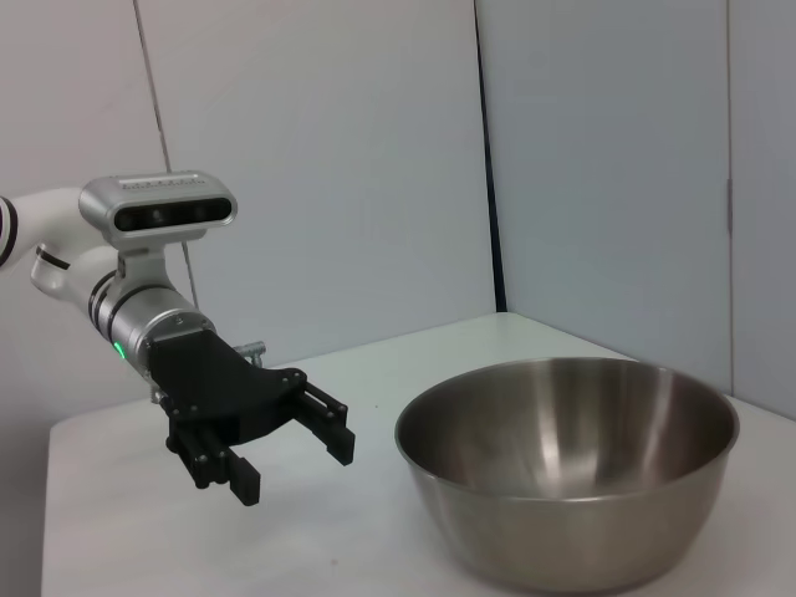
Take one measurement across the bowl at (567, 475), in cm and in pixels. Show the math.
Real size: about 17.7 cm
Edges: (413, 475), (721, 475)
Size in the image = 721 - 413 = 308 px
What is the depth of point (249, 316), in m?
0.910
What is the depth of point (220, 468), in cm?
43.5
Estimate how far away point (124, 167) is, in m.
0.818
